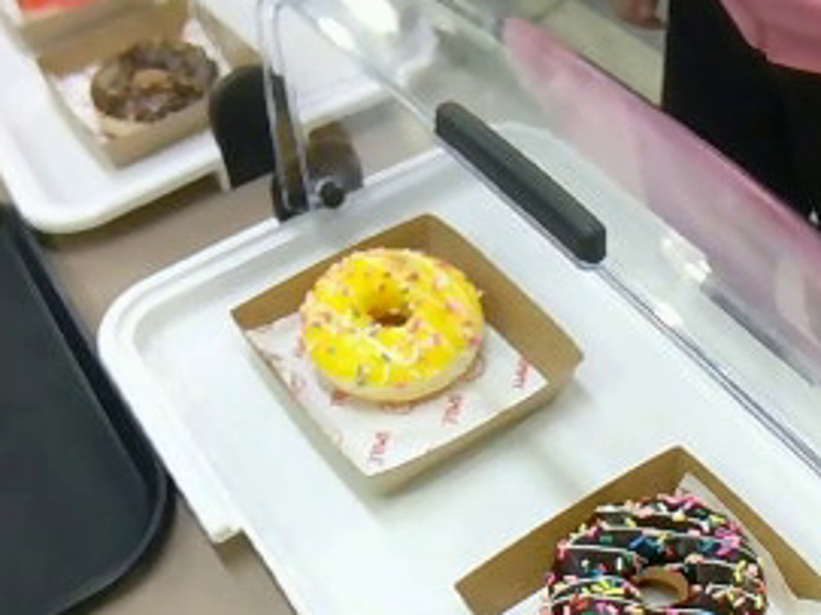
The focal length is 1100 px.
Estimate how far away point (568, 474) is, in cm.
51.7
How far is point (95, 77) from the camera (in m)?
0.715
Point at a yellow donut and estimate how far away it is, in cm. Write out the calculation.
Pixel: (392, 322)
Endpoints: (304, 325), (483, 325)
Size in the image = 483 − 304 = 179 px
Physical size ≈ 8.9 cm
Depth = focal length × physical size / size in the image = 1100 × 8.9 / 179 = 54.7 cm
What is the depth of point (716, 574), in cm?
43.7
